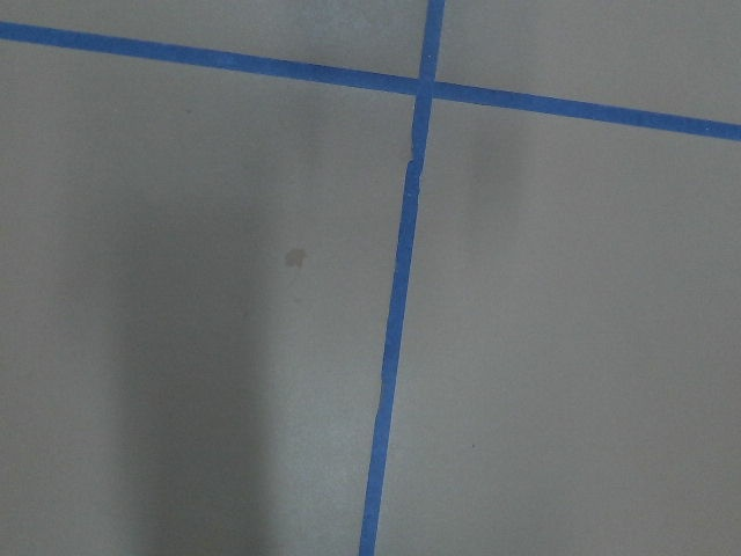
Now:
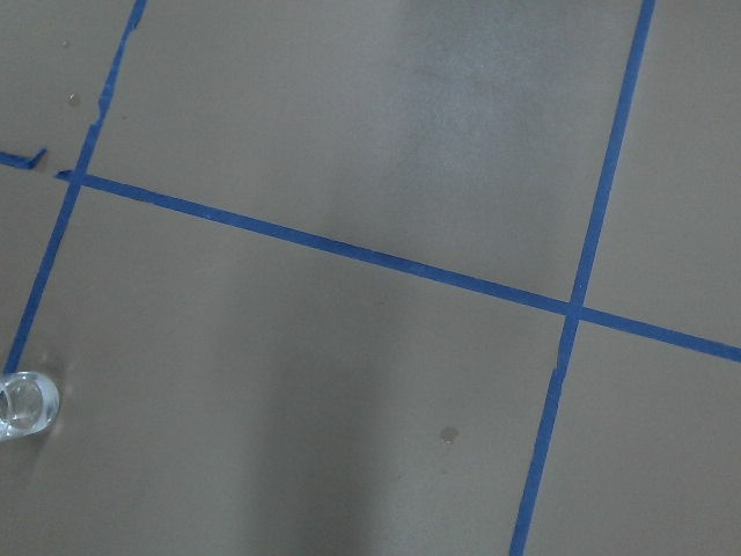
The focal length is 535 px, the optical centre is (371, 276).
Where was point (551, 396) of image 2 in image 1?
[409, 195]
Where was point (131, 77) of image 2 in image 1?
out of view
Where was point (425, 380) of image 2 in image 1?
[258, 198]
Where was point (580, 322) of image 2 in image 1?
[433, 101]
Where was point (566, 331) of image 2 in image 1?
[419, 115]
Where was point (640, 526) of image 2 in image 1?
[521, 322]
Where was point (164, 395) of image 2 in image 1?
out of view
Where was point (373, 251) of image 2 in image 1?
[166, 45]
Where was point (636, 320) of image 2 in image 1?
[497, 90]
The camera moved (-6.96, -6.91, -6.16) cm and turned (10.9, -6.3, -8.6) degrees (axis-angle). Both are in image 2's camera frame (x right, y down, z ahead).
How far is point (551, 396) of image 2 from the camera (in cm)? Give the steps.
Same point in image 1: (409, 195)
Lens distortion: small
With the camera's turn undone = (409, 195) rotated by (-10.9, 6.3, 8.6) degrees = (472, 308)
Parallax in y = 308 - 396 = -88 px
Pixels from centre = 308 - 276 = 32 px
Depth = (focal length * move down - pixels from centre * move ahead) / parallax = (535 * (-6.91) - 32 * (-6.16)) / (-88) = (-3696.85 - (-197.12)) / (-88) = -3499.73 / (-88) = 39.8 cm
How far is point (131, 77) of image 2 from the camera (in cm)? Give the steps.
Same point in image 1: out of view, so can't triangulate
Estimated depth: about 43.7 cm
